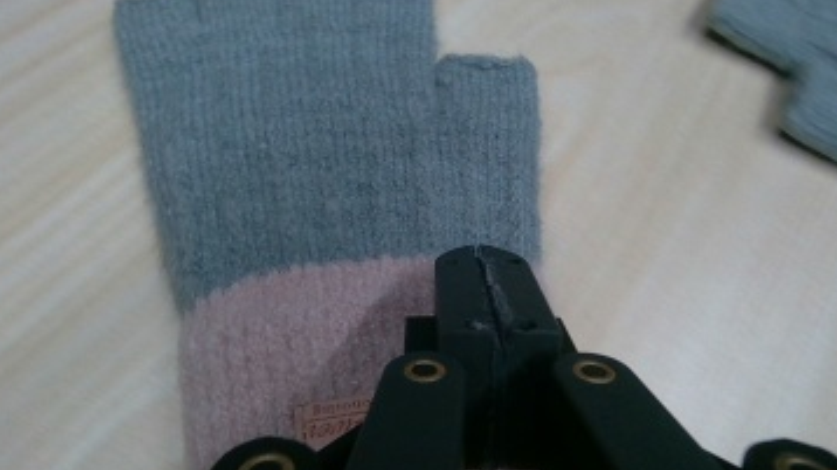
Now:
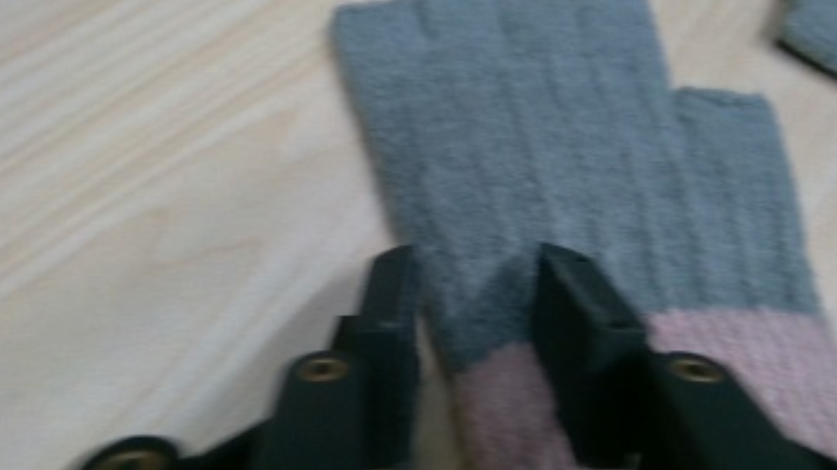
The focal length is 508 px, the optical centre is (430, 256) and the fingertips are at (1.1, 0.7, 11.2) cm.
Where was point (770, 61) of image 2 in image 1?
[774, 154]
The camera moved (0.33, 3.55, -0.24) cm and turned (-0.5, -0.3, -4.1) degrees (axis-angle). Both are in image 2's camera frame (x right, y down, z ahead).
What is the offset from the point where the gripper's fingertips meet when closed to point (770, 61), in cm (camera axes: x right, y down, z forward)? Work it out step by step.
Match in image 1: (774, 154)
Lens distortion: small
With the camera's turn undone = (774, 154) rotated by (0.5, 0.3, 4.1) degrees = (785, 174)
Disparity in y = 174 − 61 = 113 px
Pixels from centre = 174 − 256 = -82 px
Depth = (focal length × move down − pixels from centre × move ahead) / disparity = (508 × 3.55 − (-82) × (-0.24)) / 113 = (1803.4 − 19.68) / 113 = 1783.72 / 113 = 15.8 cm
Right of the camera = (x − centre x) × depth / focal length = (770 − 430) × 15.8 / 508 = 10.6 cm
Down from the camera = (y − centre y) × depth / focal length = (61 − 256) × 15.8 / 508 = -6.1 cm
From the fingertips = (right, down, depth) − fingertips = (10.6, -6.1, 15.8) − (1.1, 0.7, 11.2) = (9.5, -6.8, 4.6) cm
Would the fingertips close on that exact spot? no
